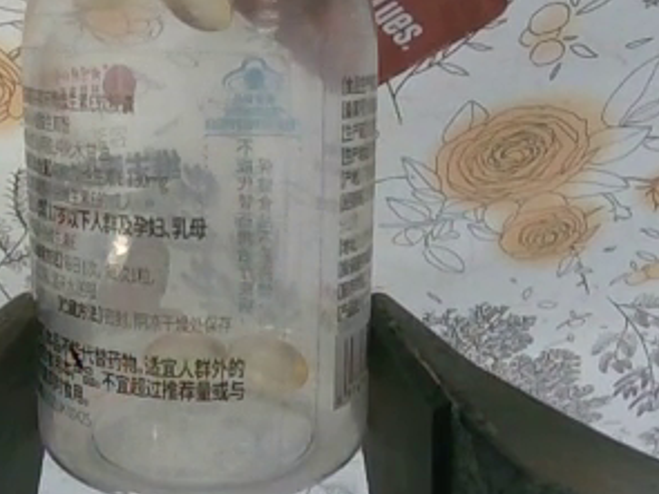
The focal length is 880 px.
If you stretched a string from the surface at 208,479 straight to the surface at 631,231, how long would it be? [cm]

20.4 cm

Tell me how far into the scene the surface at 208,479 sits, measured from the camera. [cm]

11.5 cm

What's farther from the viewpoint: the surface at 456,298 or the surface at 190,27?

the surface at 456,298

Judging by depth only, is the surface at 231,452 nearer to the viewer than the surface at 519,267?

yes

